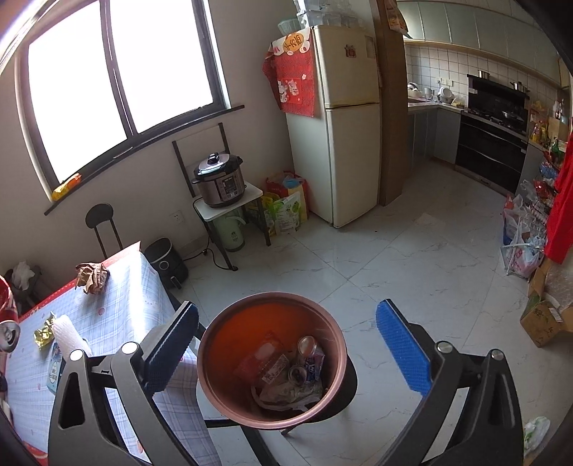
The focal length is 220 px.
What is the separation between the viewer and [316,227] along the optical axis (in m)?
1.679

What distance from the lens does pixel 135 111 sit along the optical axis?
1.041 m

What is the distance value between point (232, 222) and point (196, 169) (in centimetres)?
46.1

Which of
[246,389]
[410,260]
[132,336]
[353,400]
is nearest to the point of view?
[132,336]

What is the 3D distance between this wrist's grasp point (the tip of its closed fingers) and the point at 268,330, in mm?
376

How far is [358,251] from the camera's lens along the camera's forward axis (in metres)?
1.421

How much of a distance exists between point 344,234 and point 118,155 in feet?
5.452

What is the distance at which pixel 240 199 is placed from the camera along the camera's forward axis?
129.0 centimetres

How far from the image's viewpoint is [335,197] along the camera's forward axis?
1.418m

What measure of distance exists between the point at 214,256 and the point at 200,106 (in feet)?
3.732

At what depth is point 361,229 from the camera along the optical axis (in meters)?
1.575

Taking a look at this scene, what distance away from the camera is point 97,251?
3.755 ft

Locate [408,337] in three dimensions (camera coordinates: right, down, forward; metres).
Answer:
(0.052, 0.042, 0.076)

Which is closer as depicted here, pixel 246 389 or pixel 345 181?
pixel 246 389

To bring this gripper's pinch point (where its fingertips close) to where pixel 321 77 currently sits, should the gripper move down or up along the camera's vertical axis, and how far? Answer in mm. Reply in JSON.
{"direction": "up", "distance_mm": 901}

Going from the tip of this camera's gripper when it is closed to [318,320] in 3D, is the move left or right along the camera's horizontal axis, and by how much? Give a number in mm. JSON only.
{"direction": "right", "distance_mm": 62}

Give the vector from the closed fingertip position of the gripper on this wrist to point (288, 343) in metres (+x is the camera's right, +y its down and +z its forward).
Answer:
(0.007, 0.213, 0.356)

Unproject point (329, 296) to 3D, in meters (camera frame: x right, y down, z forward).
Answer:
(0.250, 0.331, 1.203)

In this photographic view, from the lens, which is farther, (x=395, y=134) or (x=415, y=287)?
(x=395, y=134)

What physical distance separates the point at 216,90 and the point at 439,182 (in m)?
2.347

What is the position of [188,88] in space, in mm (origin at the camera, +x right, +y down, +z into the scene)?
(-693, -1071, 1198)

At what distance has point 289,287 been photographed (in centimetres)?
130.1

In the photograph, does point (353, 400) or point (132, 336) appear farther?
point (353, 400)

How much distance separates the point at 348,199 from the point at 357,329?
88.2 cm

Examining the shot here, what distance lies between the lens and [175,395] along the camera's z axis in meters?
0.269

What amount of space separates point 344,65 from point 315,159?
0.658 meters

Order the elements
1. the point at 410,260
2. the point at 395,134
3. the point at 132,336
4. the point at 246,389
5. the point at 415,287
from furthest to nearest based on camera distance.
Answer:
the point at 395,134 > the point at 410,260 > the point at 415,287 > the point at 246,389 > the point at 132,336
